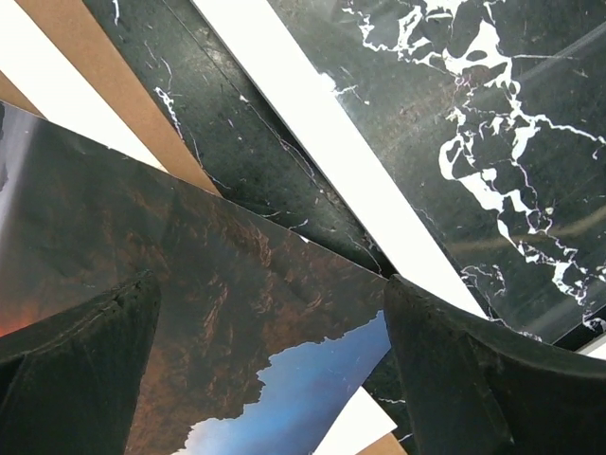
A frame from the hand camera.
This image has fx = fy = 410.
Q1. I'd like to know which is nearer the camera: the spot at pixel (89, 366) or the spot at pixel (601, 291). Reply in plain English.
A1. The nearer to the camera, of the spot at pixel (89, 366) and the spot at pixel (601, 291), is the spot at pixel (89, 366).

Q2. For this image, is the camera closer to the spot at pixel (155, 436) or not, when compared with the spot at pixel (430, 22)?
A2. No.

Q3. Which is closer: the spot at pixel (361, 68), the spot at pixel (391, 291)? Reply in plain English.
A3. For the spot at pixel (361, 68) versus the spot at pixel (391, 291), closer to the camera is the spot at pixel (391, 291).

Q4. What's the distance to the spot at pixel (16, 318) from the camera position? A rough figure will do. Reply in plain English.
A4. In this image, the depth of the spot at pixel (16, 318) is roughly 20 cm.

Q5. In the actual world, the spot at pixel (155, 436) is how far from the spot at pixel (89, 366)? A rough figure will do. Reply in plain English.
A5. The actual distance between the spot at pixel (155, 436) and the spot at pixel (89, 366) is close to 18 cm.

